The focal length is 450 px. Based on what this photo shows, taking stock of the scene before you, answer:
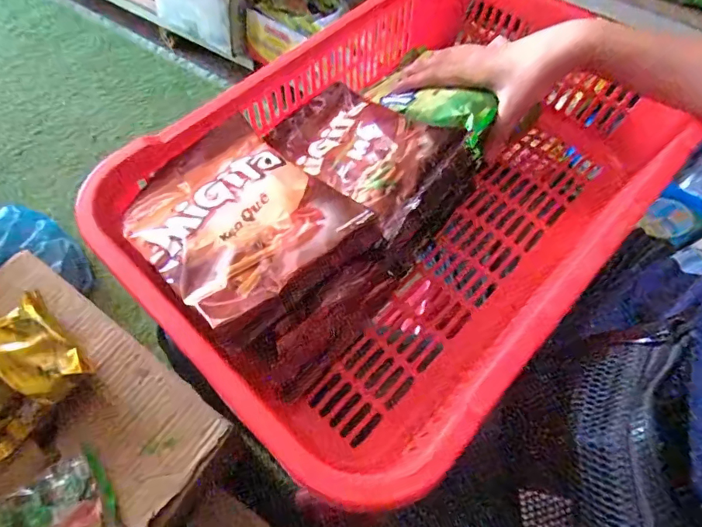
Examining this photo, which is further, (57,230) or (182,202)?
(57,230)

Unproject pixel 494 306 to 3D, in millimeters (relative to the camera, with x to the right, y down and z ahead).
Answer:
(118, 36, 394)

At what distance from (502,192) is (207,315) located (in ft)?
1.00

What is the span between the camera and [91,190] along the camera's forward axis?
0.994ft

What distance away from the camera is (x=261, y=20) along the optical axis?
98.7 cm

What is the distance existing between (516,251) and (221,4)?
0.94 meters

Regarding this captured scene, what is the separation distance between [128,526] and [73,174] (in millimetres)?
816

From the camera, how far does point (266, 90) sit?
1.258 ft

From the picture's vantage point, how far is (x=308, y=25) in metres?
1.01

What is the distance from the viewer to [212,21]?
1032mm

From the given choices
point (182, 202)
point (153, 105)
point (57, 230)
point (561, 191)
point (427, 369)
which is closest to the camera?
point (182, 202)

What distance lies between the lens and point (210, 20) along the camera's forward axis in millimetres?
1031

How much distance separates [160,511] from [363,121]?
46.4 centimetres

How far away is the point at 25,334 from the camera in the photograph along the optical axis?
0.50 meters

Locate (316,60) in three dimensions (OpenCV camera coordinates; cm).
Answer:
(-3.2, -18.8, 41.2)

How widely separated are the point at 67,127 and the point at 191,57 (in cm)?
38.6

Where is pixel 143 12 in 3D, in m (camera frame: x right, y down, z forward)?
(-0.547, -0.662, 1.123)

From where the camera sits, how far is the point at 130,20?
1.15 meters

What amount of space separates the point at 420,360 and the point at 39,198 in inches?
38.21

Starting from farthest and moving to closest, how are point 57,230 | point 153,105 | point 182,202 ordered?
point 153,105 > point 57,230 > point 182,202

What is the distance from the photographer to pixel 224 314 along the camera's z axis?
26.5 centimetres
